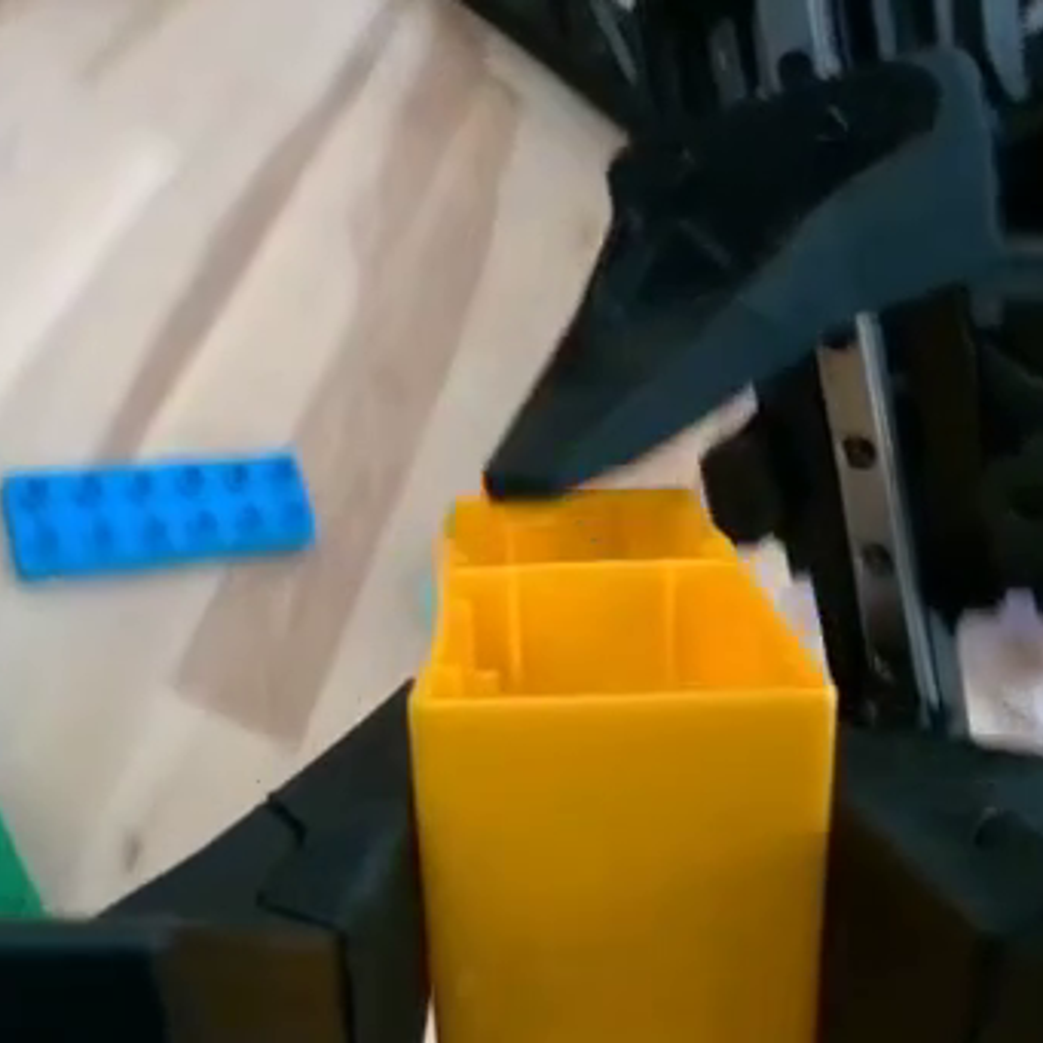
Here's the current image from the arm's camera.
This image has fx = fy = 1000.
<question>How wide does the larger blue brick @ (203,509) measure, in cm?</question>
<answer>3 cm</answer>
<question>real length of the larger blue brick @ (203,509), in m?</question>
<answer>0.10 m</answer>
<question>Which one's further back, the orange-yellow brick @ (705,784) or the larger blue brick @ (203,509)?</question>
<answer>The larger blue brick</answer>
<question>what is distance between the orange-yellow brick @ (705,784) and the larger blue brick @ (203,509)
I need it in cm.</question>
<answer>28 cm</answer>
